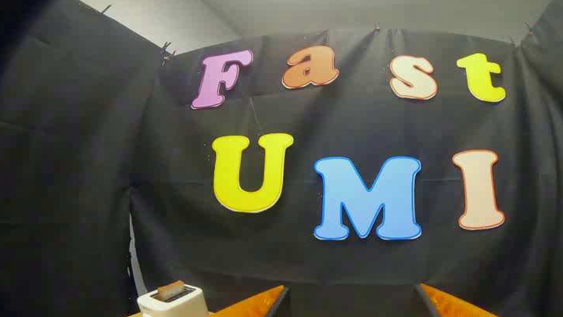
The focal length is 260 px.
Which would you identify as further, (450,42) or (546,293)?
(450,42)

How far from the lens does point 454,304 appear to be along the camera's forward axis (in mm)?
87

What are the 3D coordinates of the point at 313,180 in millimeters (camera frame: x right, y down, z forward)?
(96, 74, 757)

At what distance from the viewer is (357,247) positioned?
2.161 feet

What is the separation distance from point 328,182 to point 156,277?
858mm

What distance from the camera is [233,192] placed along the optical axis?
84.0 centimetres

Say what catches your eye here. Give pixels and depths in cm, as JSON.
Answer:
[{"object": "toaster", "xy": [173, 303], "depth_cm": 51.6}]

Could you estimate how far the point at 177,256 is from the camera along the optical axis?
2.851ft

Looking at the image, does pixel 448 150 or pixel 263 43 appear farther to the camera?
pixel 263 43

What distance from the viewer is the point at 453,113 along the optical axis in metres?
0.668

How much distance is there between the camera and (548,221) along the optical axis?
0.422 metres

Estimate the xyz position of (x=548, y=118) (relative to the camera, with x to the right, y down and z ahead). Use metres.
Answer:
(0.860, -0.207, 0.497)

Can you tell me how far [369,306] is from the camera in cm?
59.6

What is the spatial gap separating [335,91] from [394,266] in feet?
2.174

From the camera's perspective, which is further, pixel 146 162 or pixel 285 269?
pixel 146 162

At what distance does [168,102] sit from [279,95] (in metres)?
0.569

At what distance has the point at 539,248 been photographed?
1.370ft

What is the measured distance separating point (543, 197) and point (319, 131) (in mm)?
758
